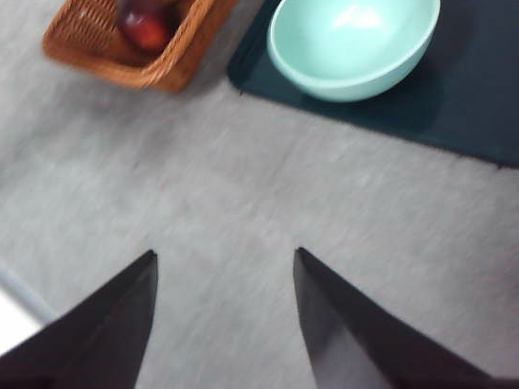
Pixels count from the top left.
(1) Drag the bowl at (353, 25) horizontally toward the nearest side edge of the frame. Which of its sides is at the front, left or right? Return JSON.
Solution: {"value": "right"}
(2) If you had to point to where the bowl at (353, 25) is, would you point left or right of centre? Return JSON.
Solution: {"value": "right"}
